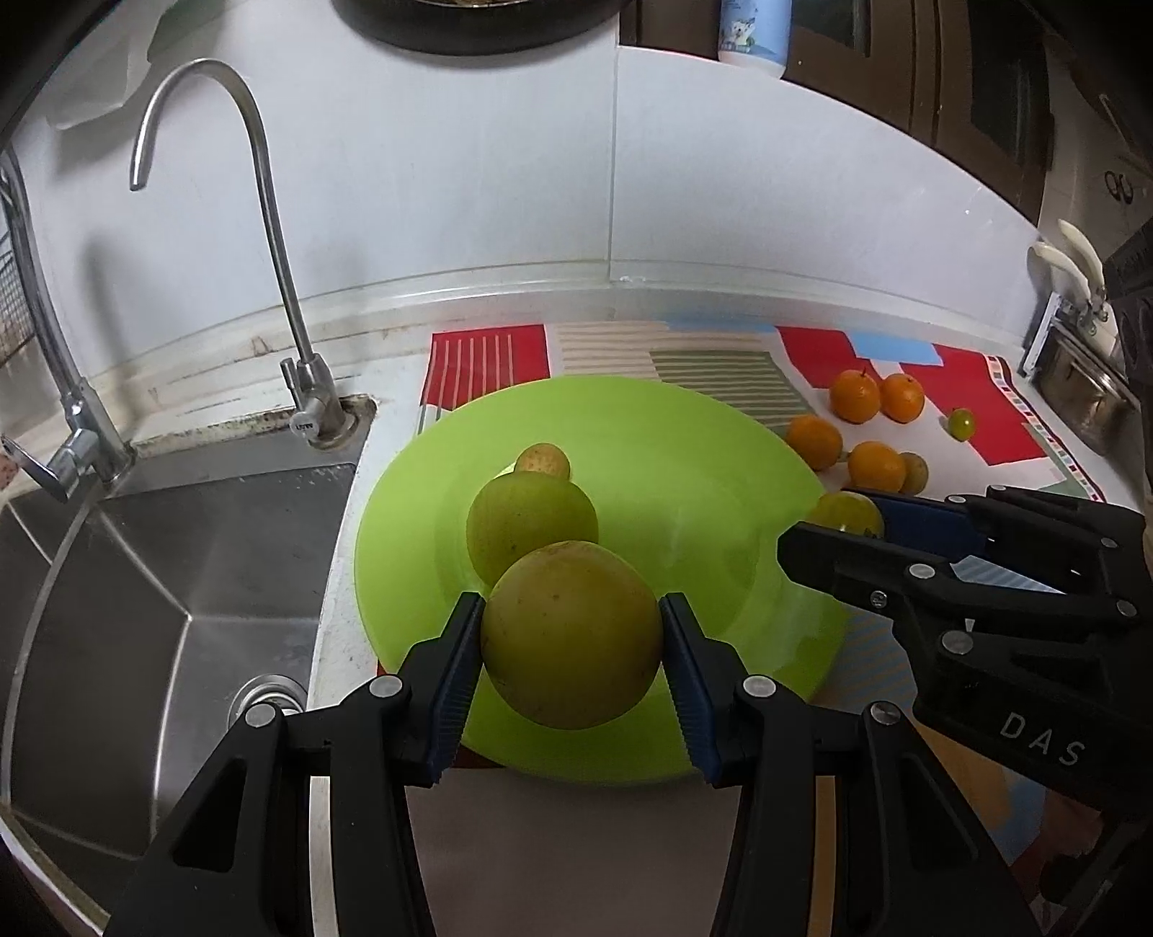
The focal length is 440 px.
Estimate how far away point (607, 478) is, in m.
0.225
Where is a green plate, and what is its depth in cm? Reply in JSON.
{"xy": [694, 489], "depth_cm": 22.0}
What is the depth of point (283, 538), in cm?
28.9
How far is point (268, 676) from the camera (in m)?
0.336
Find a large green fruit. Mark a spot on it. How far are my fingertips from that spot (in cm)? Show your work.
Where the fingertips would meet: pixel (570, 605), depth ≈ 13.1 cm
Large green fruit: pixel (570, 629), depth ≈ 9.2 cm
Ahead = object depth - fingertip depth = 9.2 - 13.1 = -3.9 cm
Right of the fingertips ≈ 0.0 cm
Down from the fingertips ≈ -0.5 cm
Straight-line distance = sqrt(ahead^2 + right^2 + down^2) = sqrt((-3.9)^2 + 0.0^2 + (-0.5)^2) = 3.9 cm
